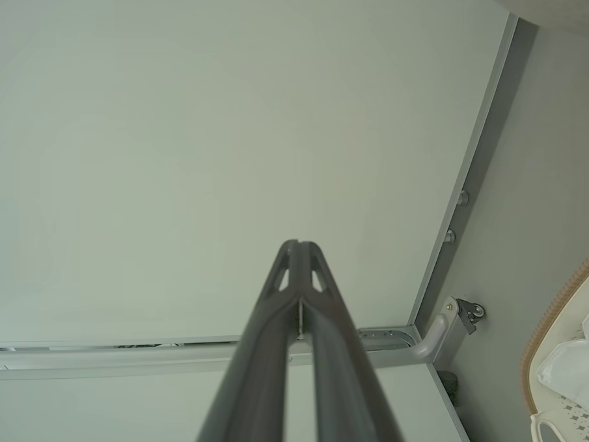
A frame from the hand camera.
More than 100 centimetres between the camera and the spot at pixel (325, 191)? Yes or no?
No.

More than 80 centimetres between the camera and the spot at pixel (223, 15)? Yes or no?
No.

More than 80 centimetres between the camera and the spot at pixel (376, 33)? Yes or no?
No.

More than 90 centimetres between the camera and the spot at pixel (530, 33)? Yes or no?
No.

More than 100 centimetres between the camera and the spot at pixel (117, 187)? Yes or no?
No.

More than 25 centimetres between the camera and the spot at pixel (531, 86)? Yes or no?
Yes.

